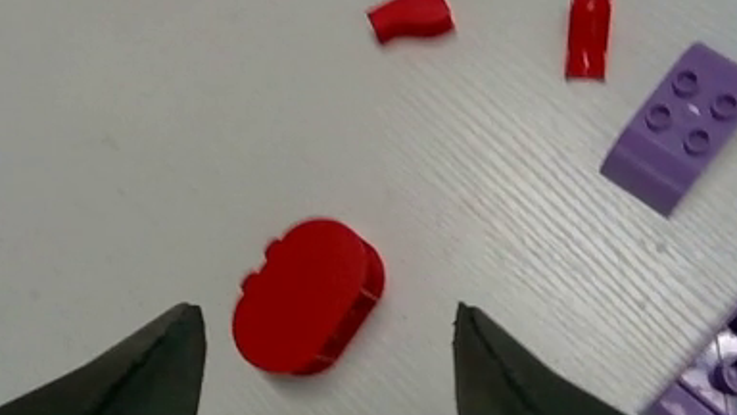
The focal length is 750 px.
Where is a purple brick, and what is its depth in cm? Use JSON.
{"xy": [707, 95], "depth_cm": 27.0}
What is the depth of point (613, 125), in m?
0.297
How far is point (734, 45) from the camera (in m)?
0.291
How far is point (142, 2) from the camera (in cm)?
36.9
